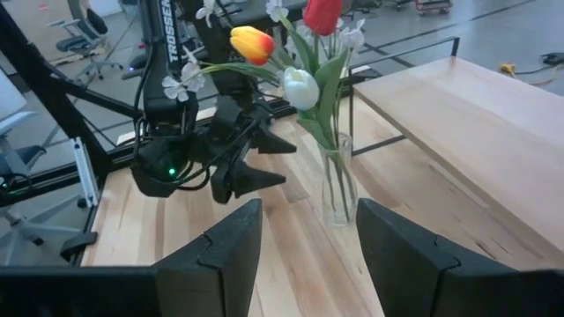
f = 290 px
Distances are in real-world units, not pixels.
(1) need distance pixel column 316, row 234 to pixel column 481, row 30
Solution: 368 cm
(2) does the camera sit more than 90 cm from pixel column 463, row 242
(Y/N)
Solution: N
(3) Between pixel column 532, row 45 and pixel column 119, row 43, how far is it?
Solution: 560 cm
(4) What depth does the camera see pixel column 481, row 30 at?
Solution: 306 cm
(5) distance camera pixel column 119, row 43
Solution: 481 cm
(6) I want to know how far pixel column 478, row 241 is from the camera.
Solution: 38 cm
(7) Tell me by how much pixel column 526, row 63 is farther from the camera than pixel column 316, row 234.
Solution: 193 cm
